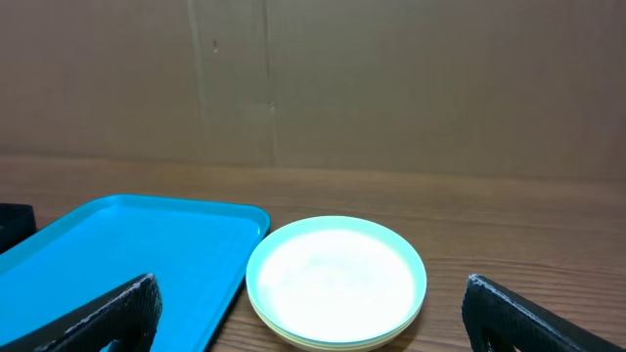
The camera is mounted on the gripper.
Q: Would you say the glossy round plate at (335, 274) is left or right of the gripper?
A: right
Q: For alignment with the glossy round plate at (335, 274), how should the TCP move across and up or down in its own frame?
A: 2.7 centimeters to the right; 17.3 centimeters down
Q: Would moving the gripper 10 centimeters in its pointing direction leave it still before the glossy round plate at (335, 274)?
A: yes
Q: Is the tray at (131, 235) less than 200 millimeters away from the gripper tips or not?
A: no
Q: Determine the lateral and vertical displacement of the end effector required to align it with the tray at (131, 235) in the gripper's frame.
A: 24.9 centimeters to the left; 18.6 centimeters down
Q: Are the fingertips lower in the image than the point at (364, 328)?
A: no
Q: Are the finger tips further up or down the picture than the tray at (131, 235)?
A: down
